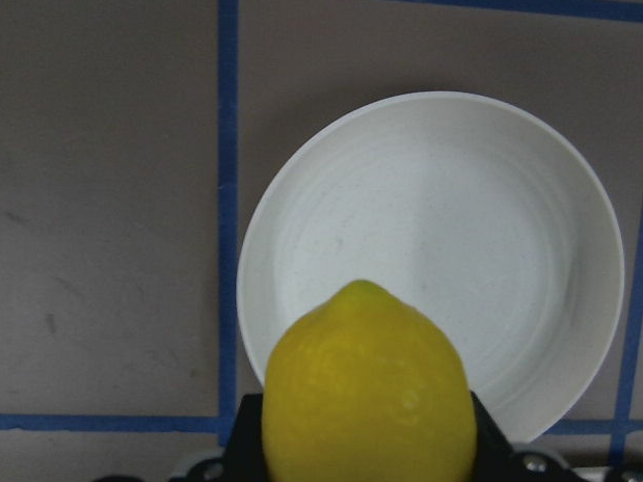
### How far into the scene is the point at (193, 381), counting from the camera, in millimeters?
I'd say 270 millimeters.

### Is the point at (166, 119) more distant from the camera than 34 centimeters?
nope

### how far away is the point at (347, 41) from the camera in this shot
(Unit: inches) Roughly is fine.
It's about 10 inches away.

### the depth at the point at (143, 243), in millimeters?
The point at (143, 243) sits about 255 millimeters away.

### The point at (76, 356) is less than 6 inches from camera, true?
nope

